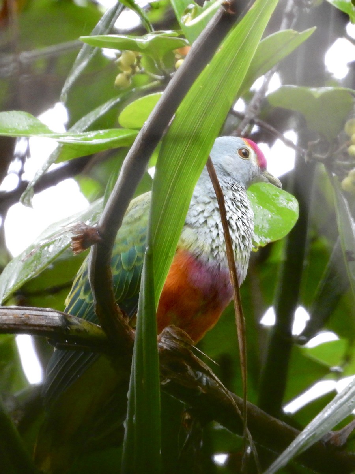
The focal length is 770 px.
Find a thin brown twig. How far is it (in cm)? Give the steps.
Location: (234, 294)
Endpoints: (208, 156), (256, 459)
Size in pixels = √((256 − 208)² + (459 − 156)²) = 307 px
True size ≈ 16.0 cm
Depth = focal length × true size / size in pixels = 770 × 16.0 / 307 = 40.1 cm
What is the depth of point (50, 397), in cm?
53.0
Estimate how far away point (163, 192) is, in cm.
37.0
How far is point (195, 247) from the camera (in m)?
0.550
